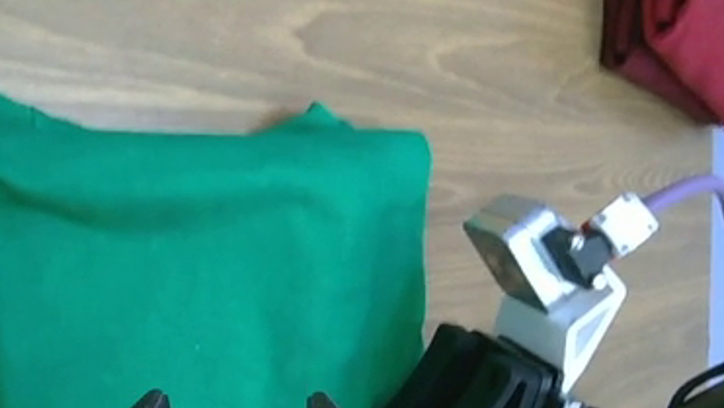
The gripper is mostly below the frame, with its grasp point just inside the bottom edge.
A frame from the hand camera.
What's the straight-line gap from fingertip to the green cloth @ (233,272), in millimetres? ~159 mm
